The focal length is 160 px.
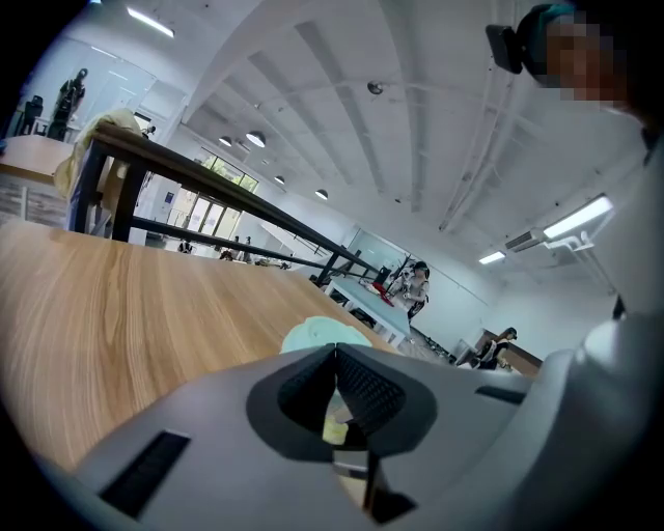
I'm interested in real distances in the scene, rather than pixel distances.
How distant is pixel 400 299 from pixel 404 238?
3.562m

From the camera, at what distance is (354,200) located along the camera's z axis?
569.5 centimetres

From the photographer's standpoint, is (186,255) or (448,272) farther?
(448,272)

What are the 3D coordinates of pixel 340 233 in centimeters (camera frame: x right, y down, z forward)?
(35.2, -125.4, 598.8)

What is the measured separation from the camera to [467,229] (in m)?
3.627

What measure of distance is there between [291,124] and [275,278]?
4.952 metres

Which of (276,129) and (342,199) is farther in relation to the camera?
(342,199)

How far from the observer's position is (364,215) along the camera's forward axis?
555.6 centimetres

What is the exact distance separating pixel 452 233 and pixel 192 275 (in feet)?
20.215

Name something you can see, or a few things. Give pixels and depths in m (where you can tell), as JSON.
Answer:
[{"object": "lid", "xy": [310, 335]}, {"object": "black railing", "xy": [206, 187], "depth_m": 0.414}]

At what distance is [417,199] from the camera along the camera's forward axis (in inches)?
166.72

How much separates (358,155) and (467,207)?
122.83 inches

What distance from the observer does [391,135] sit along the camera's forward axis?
257.3cm

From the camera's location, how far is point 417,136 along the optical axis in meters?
2.168

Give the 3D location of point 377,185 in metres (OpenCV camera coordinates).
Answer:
(1.502, -2.686, 4.729)

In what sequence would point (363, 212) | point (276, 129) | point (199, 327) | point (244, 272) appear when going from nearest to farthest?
point (199, 327)
point (244, 272)
point (276, 129)
point (363, 212)

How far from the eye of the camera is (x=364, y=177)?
4.794 metres

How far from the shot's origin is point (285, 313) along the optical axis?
450 mm
